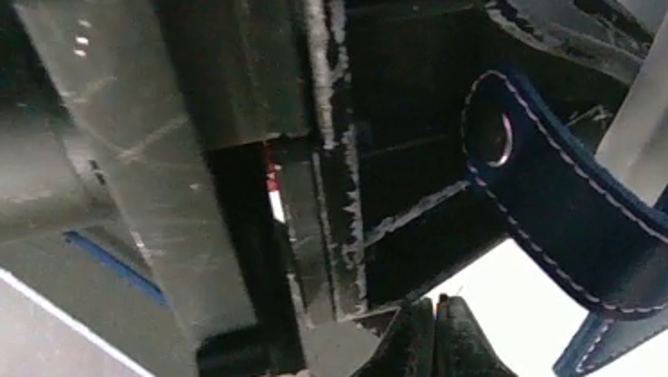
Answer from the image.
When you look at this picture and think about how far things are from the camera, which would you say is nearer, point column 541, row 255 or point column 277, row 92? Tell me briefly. The closer one is point column 277, row 92.
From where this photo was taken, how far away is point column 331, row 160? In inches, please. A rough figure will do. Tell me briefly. 4 in, roughly.
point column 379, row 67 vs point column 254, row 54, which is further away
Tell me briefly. That would be point column 379, row 67.
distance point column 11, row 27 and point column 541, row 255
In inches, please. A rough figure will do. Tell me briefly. It's about 3 in.
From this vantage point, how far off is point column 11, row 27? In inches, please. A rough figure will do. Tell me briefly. 3 in or so.
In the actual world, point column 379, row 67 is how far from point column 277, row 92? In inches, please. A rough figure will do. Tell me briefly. approx 1 in
